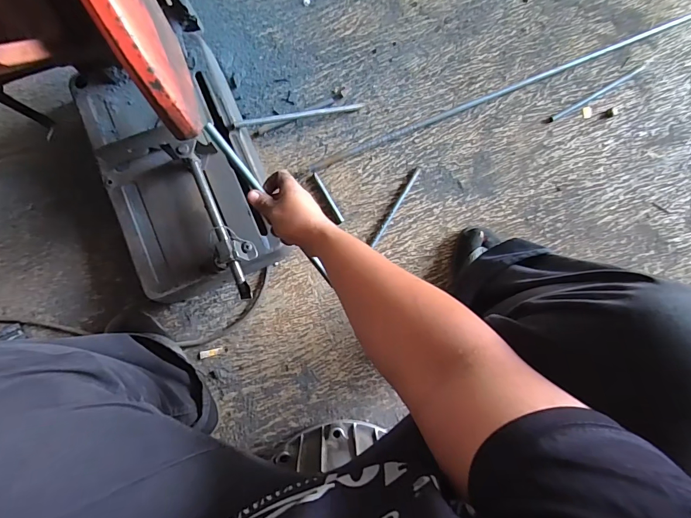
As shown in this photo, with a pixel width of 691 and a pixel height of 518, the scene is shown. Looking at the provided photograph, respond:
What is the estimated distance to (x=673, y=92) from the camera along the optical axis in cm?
76.5

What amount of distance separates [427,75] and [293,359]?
628 mm

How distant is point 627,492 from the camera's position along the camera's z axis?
16.1 cm

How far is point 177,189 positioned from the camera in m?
0.640

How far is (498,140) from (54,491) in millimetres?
811

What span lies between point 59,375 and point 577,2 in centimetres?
109.7

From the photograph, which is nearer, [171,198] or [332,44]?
[171,198]

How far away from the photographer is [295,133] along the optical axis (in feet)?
2.391

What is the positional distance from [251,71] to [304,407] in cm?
66.4

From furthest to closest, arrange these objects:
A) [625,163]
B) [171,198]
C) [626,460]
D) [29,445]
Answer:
[625,163], [171,198], [29,445], [626,460]

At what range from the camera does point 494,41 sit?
76.3 cm

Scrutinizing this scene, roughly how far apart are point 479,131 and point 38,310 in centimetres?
90.0

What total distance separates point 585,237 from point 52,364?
83.5 centimetres

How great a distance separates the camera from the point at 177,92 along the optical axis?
1.092 ft

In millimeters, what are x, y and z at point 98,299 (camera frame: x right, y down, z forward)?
(-448, 74, 676)

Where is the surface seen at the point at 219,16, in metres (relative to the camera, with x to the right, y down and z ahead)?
(-0.262, -0.505, 0.758)

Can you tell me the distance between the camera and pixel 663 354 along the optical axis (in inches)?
9.04

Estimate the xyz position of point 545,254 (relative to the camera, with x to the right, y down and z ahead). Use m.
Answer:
(0.254, -0.005, 0.458)

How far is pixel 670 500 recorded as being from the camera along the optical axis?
156mm

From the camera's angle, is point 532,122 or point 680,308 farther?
point 532,122

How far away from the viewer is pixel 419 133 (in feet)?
2.414

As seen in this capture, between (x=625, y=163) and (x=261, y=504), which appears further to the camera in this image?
(x=625, y=163)

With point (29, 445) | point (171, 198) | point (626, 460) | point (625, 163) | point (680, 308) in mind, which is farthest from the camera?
point (625, 163)
